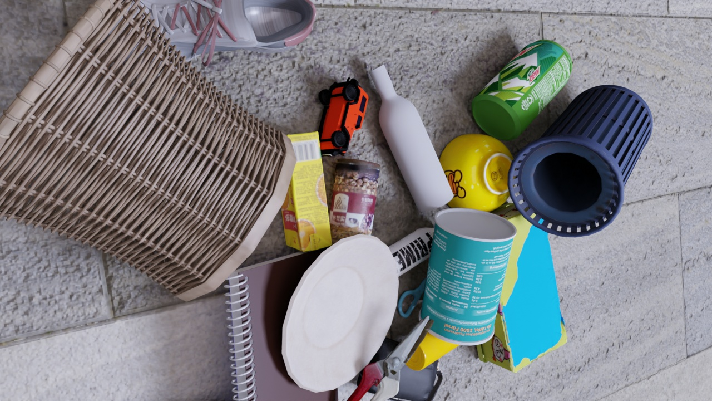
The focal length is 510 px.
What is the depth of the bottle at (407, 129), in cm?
67.0
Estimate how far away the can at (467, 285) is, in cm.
65.2
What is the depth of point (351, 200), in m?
0.607
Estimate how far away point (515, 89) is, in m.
0.697
